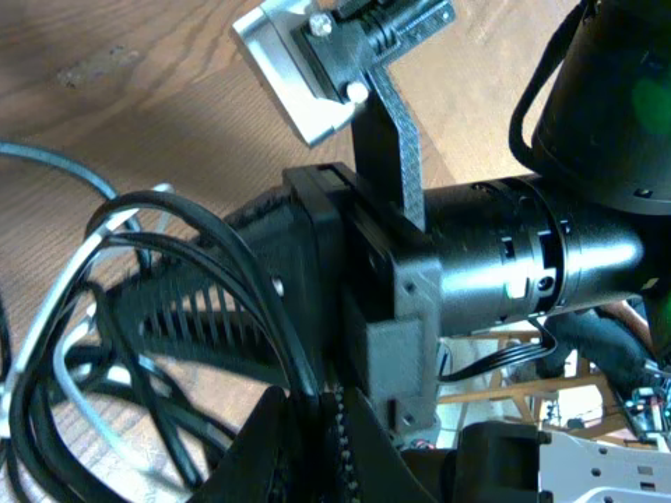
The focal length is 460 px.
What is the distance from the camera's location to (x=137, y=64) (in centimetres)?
38.0

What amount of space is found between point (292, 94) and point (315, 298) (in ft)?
0.200

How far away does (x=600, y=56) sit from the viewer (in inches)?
4.94

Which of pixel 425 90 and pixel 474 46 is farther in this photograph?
pixel 425 90

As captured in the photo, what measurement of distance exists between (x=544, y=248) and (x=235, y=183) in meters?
0.327

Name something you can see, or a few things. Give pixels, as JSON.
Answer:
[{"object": "white cable", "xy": [58, 296]}]

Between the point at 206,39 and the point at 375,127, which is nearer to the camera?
the point at 375,127

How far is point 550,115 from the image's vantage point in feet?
0.482

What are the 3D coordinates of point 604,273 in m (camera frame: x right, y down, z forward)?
(0.090, 0.007, 0.156)

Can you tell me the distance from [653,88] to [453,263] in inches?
2.73

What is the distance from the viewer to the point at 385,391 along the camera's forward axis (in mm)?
133

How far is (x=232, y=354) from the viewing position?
150mm

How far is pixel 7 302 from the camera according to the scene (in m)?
0.260

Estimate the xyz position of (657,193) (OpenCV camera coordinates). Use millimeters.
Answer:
(94, -17, 136)

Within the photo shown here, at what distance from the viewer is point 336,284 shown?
145mm

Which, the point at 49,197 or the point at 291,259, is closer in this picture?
the point at 291,259

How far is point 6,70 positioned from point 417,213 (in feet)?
1.030

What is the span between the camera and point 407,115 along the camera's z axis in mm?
132
